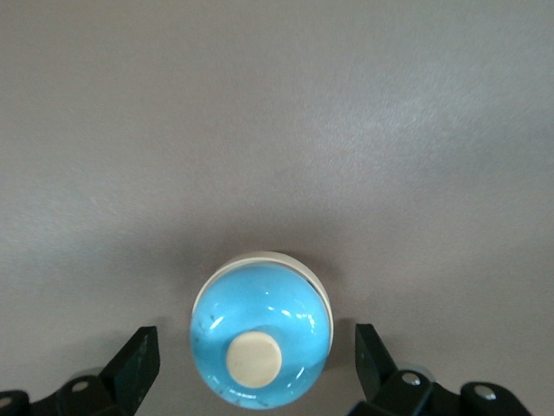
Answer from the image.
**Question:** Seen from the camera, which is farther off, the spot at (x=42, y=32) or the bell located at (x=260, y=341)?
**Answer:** The spot at (x=42, y=32)

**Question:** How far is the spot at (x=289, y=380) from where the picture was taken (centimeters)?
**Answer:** 12.6 centimeters

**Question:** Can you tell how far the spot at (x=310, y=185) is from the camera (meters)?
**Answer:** 0.156 meters

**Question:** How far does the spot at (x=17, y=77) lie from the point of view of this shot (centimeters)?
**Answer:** 16.2 centimeters

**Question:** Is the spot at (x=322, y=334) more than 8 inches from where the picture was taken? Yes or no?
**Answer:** No

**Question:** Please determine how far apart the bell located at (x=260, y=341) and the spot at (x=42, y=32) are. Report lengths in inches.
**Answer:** 6.9 inches

